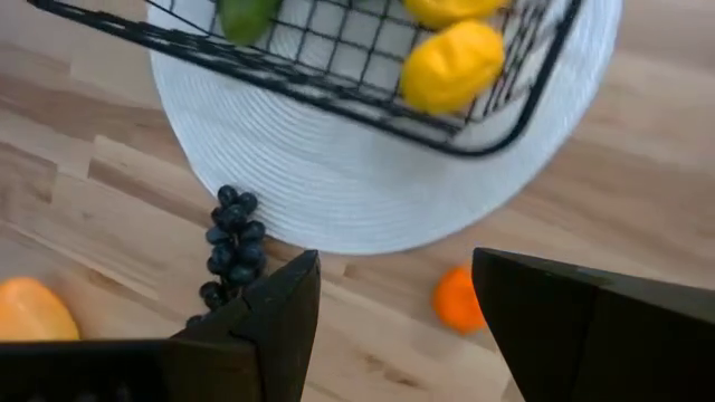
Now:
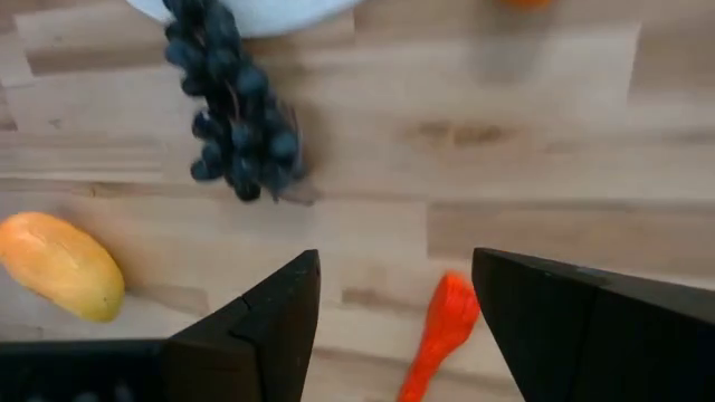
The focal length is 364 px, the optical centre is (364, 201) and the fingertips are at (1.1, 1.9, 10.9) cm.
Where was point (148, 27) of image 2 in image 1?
[201, 196]
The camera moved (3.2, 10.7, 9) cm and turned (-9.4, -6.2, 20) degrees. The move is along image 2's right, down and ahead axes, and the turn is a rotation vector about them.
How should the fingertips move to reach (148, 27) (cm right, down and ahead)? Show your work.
In image 1: (201, 196)
Lens distortion: small
Without the rotation = (201, 196) rotated by (9.4, 6.2, -20) degrees = (243, 186)
Parallax in y = 186 - 27 = 159 px
Pixels from centre = 186 - 201 = -15 px
Depth = (focal length × move down - pixels from centre × move ahead) / parallax = (364 × 10.7 - (-15) × 9) / 159 = (3894.8 - (-135)) / 159 = 4029.8 / 159 = 25.3 cm
Right of the camera ≈ -15.3 cm
Down from the camera ≈ -12.3 cm
From the fingertips = (right, down, depth) - fingertips = (-15.3, -12.3, 25.3) - (1.1, 1.9, 10.9) = (-16.4, -14.2, 14.4) cm
Is that point where the fingertips would close? no
